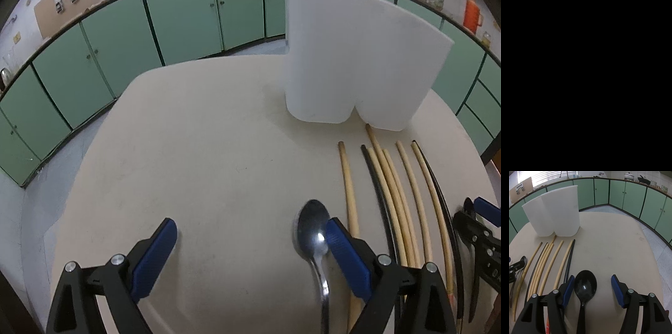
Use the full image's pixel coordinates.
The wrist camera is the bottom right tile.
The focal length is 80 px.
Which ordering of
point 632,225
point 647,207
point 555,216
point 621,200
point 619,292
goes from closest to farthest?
point 619,292
point 555,216
point 632,225
point 647,207
point 621,200

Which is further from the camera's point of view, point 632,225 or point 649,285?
point 632,225

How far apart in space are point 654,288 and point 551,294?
0.538 feet

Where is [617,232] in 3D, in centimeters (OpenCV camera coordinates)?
(7.2, -5.4, 19.1)

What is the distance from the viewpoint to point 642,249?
152 millimetres

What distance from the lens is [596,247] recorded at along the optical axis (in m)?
0.162

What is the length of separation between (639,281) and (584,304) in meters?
0.099

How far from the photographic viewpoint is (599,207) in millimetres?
1574

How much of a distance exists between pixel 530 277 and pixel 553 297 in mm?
114

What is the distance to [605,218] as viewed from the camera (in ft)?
0.794

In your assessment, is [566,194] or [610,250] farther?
[610,250]

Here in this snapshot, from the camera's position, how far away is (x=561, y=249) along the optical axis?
6.48 inches

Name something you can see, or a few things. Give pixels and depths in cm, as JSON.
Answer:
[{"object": "white two-part holder", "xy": [555, 213], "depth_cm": 12.9}, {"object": "black spoon", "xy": [585, 286], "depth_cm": 10.2}]

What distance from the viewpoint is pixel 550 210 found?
0.398ft

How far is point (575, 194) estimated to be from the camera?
0.126 meters

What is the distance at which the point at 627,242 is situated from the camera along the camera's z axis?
166 mm

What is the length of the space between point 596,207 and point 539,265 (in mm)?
1801

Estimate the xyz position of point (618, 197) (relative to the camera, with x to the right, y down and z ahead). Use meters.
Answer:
(0.598, -1.218, 1.285)
